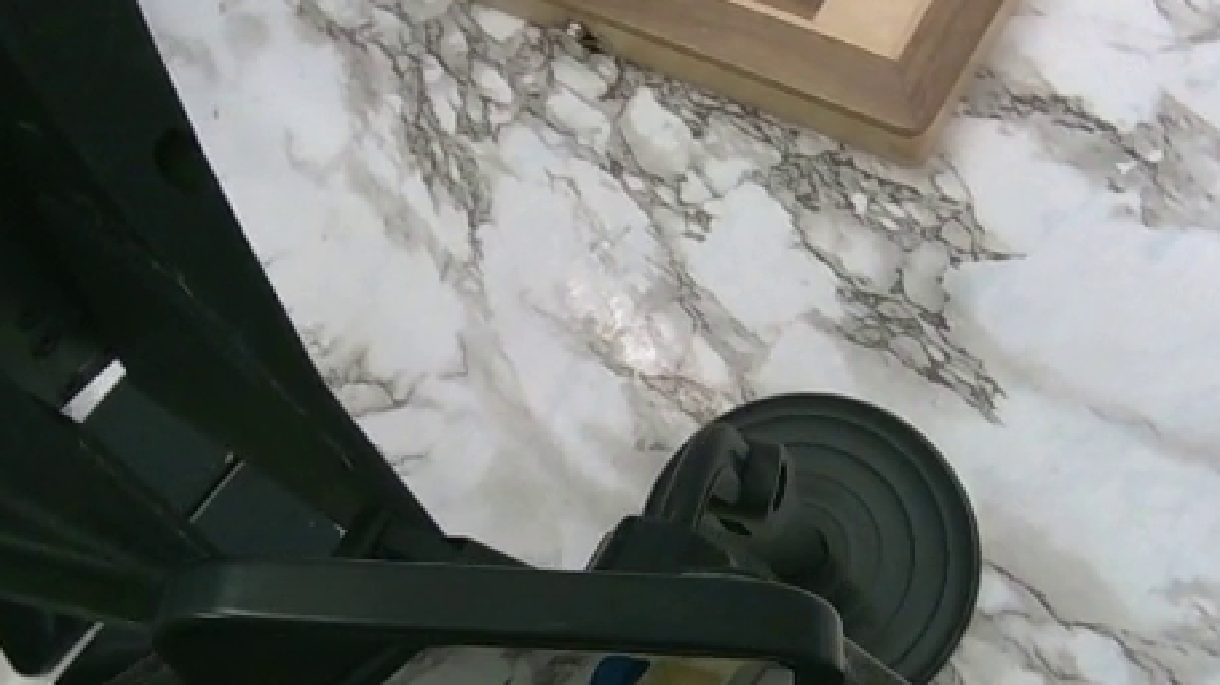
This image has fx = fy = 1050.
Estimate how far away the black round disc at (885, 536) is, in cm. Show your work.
Physical size ≈ 9.6 cm
Opposite edges: (811, 394), (949, 657)
Apparent size = √((949 − 811)² + (657 − 394)²) = 297 px
Distance from the camera = focal length × physical size / apparent size = 1050 × 9.6 / 297 = 33.9 cm
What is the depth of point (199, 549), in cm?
15.3
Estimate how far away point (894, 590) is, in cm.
33.4
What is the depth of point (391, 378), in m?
0.419
